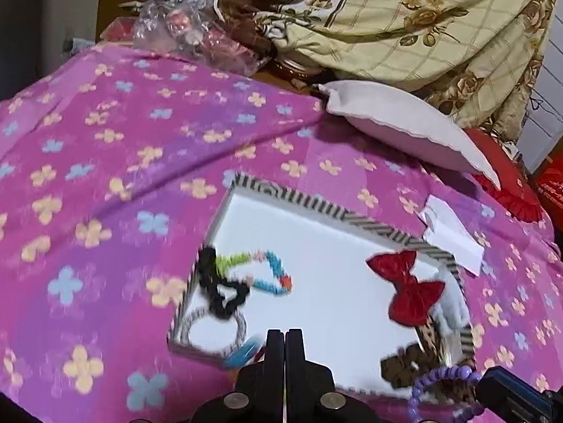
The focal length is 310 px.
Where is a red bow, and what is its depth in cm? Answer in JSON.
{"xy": [414, 298], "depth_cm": 36.3}
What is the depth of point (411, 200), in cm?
54.2
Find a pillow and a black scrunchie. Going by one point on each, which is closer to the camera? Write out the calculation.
Pillow: pixel (391, 115), depth ≈ 51.9 cm
Black scrunchie: pixel (222, 307), depth ≈ 28.0 cm
Comparison: 28.0 < 51.9
Answer: black scrunchie
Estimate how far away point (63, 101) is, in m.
0.421
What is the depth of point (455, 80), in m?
0.803
